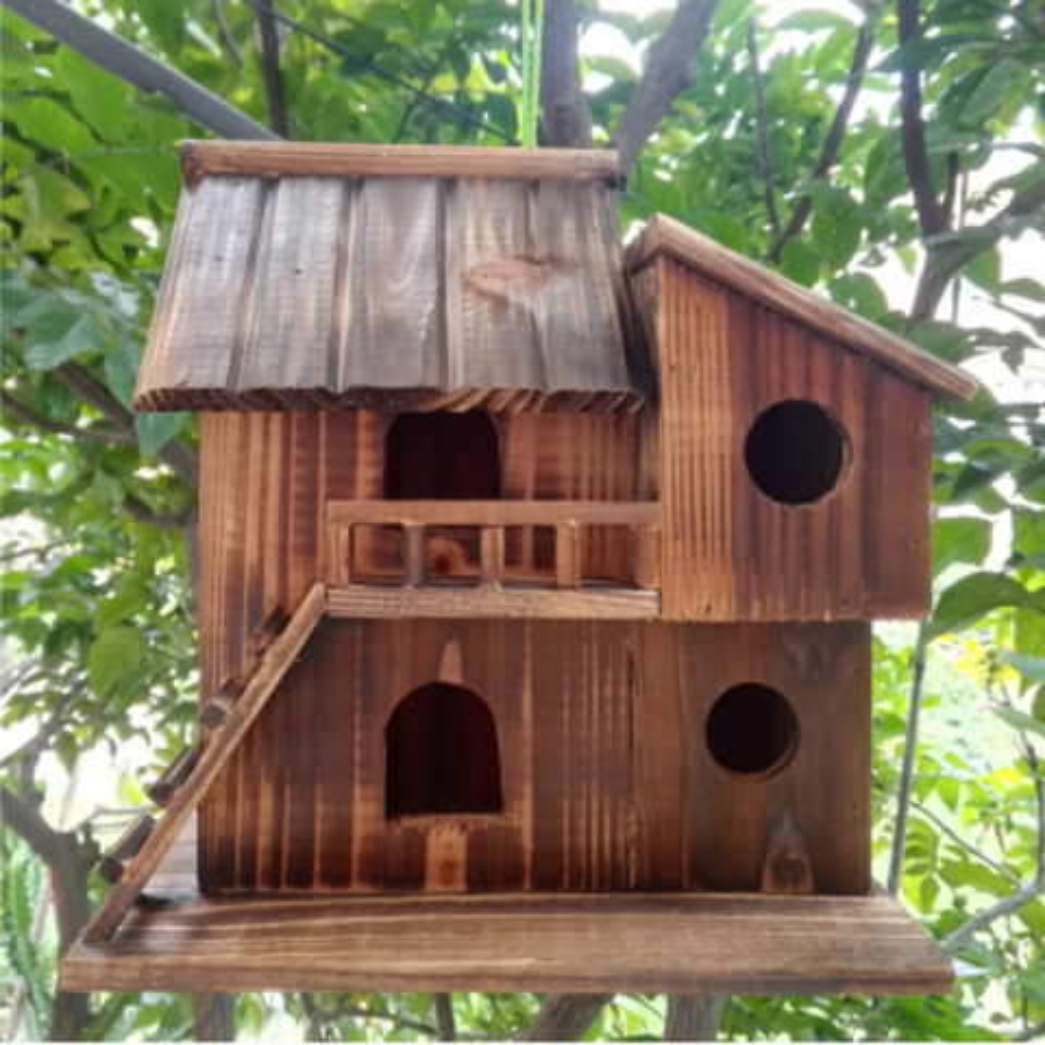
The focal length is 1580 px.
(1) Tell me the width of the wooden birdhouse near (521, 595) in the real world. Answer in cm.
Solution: Maybe 26.2 centimetres.
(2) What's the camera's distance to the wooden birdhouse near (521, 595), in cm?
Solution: Roughly 45.6 centimetres.
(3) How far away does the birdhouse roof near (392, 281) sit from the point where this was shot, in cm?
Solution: 48.7 centimetres from the camera.
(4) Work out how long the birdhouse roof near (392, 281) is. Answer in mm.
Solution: around 142 millimetres
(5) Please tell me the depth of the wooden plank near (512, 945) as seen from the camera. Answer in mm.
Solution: About 454 millimetres.
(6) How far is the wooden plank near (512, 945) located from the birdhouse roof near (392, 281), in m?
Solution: They're about 0.202 metres apart.
